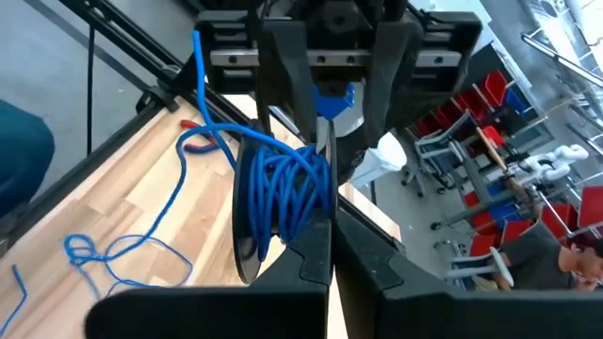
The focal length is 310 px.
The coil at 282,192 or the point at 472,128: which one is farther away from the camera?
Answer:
the point at 472,128
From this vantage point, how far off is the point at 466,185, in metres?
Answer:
~3.636 m
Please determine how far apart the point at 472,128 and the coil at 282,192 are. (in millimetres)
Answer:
~4284 mm
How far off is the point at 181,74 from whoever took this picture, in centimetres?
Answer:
~58.6 cm
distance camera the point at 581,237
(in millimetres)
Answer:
~2401 mm
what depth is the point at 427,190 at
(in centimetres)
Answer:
~391.7 cm
